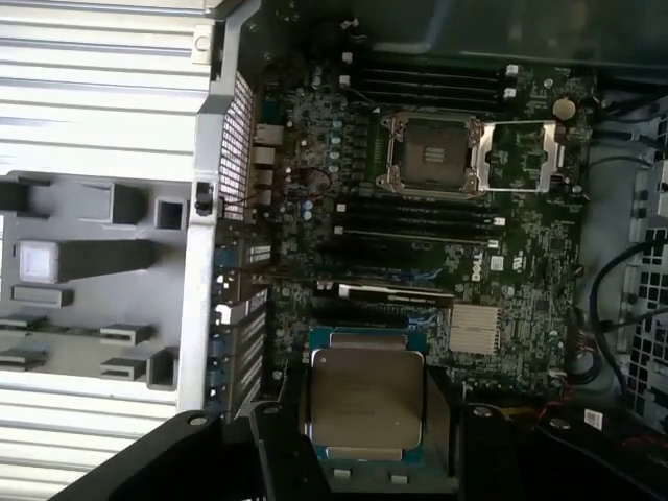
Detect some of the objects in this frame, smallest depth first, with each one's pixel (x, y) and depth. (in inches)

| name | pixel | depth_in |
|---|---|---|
| black cable | [598, 330] | 14.6 |
| metal CPU socket | [434, 152] | 15.0 |
| green motherboard | [460, 228] | 15.1 |
| black cable | [567, 316] | 15.1 |
| black cable | [589, 376] | 15.1 |
| black cable | [619, 109] | 15.2 |
| black cable | [642, 88] | 15.3 |
| black cable | [598, 135] | 15.4 |

